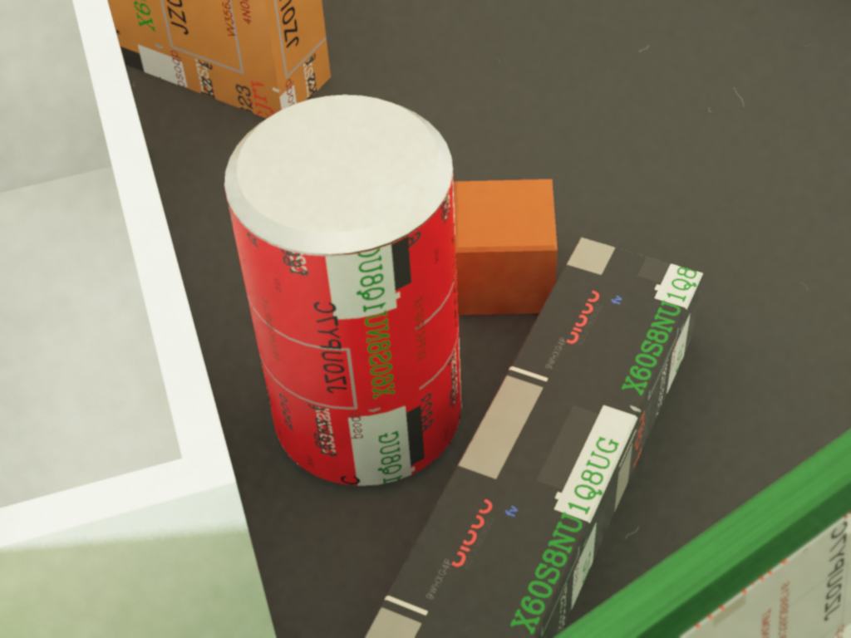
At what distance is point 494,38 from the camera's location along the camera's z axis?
24.64 inches

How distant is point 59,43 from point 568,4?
23.9 cm

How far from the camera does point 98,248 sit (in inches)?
21.41

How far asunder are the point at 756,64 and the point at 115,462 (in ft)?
1.072

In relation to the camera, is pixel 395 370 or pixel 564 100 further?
pixel 564 100

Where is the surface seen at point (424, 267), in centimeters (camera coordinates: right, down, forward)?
(0.0, -1.5, 39.8)

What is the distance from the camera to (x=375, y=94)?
604mm

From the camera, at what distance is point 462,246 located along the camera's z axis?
491mm

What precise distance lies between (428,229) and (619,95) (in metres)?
0.235

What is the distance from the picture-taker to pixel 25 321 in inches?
20.48

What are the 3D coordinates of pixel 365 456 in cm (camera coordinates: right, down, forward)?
(-2.0, 4.5, 45.1)

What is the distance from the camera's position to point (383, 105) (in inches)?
16.23

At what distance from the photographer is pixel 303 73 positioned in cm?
59.0

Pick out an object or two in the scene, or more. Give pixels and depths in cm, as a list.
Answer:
- cube (504, 246): 49.0 cm

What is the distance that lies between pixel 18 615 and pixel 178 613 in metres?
0.034

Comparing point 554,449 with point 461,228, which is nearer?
point 554,449

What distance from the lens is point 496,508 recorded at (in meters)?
0.420

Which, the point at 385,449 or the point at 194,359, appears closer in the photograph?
the point at 194,359
